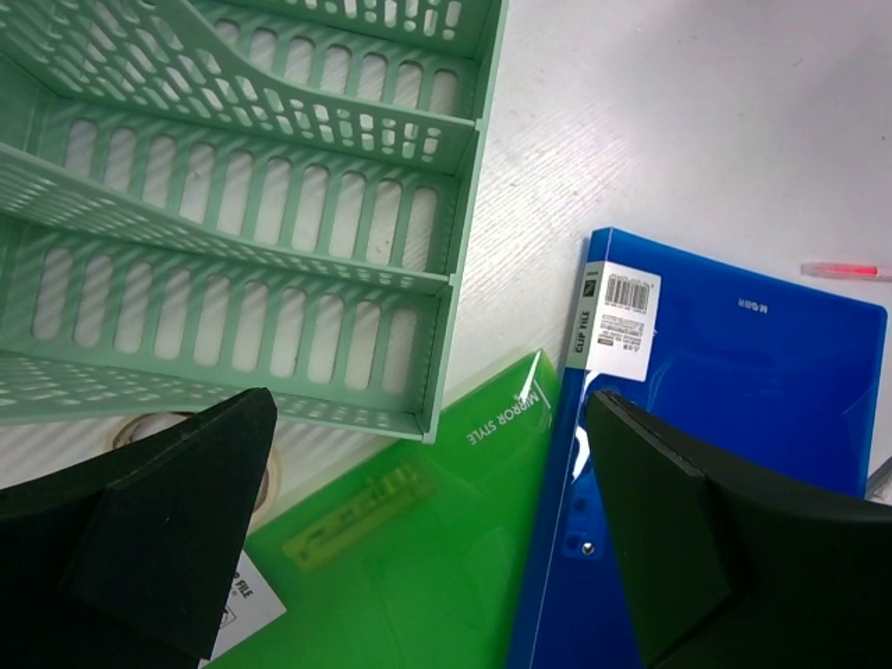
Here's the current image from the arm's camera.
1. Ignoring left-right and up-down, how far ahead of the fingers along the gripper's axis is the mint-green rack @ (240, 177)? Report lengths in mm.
Approx. 212 millimeters.
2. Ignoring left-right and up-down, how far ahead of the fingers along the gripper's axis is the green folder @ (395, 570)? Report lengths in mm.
Approx. 24 millimeters.
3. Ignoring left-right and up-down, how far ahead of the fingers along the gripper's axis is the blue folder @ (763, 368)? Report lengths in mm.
Approx. 139 millimeters.
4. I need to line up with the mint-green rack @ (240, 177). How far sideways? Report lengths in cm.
Looks like 12.5 centimeters left.
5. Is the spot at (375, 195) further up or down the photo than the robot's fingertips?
In the photo, the spot at (375, 195) appears further up.
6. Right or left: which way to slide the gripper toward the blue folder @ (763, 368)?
It's right for the blue folder @ (763, 368).
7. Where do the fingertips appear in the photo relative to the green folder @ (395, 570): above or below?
In the photo, the fingertips are above the green folder @ (395, 570).
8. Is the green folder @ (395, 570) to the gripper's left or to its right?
The green folder @ (395, 570)? left.
